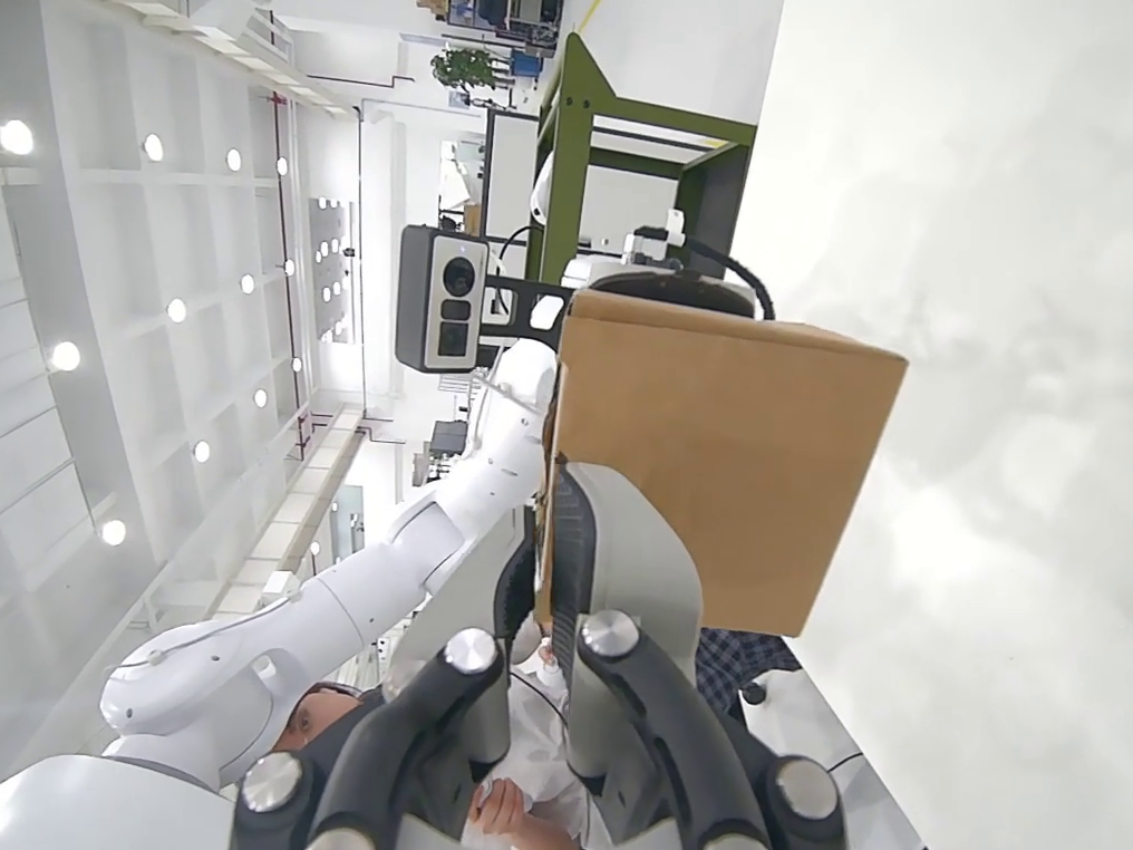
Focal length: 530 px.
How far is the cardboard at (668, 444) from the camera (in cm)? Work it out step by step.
Real size ~ 9.0 cm
Edges: (554, 406), (852, 507)
Size in the image = sqrt((852 - 554)**2 + (507 - 406)**2) = 315 px
Depth = focal length * real size / size in the image = 530 * 9.0 / 315 = 15.1 cm
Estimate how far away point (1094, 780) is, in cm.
22.4
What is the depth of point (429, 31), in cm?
435.9
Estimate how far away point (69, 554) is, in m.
3.794
